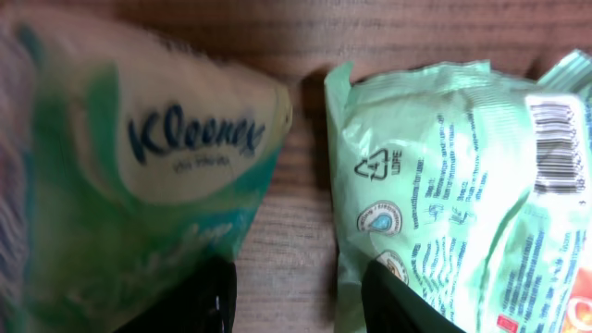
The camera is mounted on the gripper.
**Question:** The bag at pixel 459,154 — how far ahead of the fingertips along the approach axis, in mm? No need to be exact.
**Answer:** 8

**Question:** Is the bag at pixel 459,154 left or right of the robot hand?
**Answer:** right

